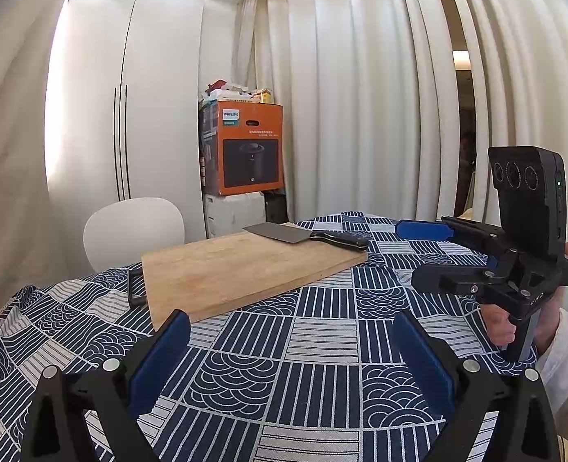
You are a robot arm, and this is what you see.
(1) More than 10 cm between the camera and the spot at pixel (x=118, y=289)? Format: JSON
Solution: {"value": true}
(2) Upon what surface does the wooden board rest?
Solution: The wooden board rests on a table covered with a navy and white patterned cloth.
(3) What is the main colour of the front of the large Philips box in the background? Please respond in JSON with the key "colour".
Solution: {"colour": "orange"}
(4) Determine the distance from the spot at pixel (x=280, y=89) to the cutting board at (x=242, y=270). Report lengths in cm. Format: JSON
Solution: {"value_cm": 137.5}
(5) Report the depth value at the orange box at (x=249, y=150). Report lengths in cm. Format: JSON
Solution: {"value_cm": 132.9}
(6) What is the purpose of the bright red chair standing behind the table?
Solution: The chair behind the table is white, not bright red.
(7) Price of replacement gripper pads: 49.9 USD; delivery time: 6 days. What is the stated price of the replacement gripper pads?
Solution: The stated price of the replacement gripper pads is 49.9 USD.
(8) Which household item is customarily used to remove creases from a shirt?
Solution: A clothes iron
(9) What's the distance to the white chair at (x=133, y=230) from the camera position? Report lengths in cm. Format: JSON
Solution: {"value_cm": 75.7}
